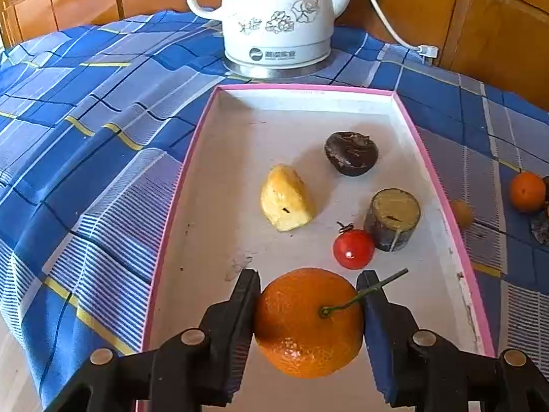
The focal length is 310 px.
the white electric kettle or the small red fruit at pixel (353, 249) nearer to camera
The small red fruit.
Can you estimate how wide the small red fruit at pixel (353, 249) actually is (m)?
0.026 m.
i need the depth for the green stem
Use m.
0.096 m.
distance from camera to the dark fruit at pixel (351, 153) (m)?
0.245 m.
